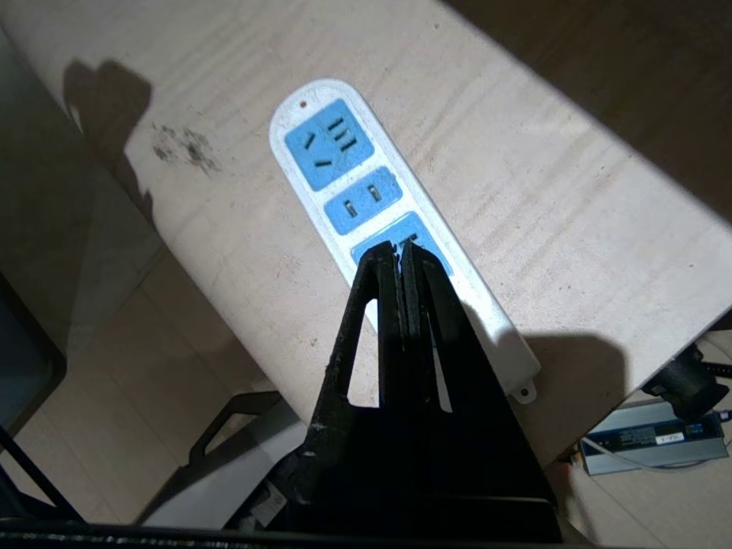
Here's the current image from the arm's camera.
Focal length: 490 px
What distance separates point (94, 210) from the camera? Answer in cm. 127.4
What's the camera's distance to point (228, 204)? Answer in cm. 27.2
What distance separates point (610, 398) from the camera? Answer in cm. 20.5
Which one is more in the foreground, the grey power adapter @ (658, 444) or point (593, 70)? point (593, 70)
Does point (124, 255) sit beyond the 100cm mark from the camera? yes
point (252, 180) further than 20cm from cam yes
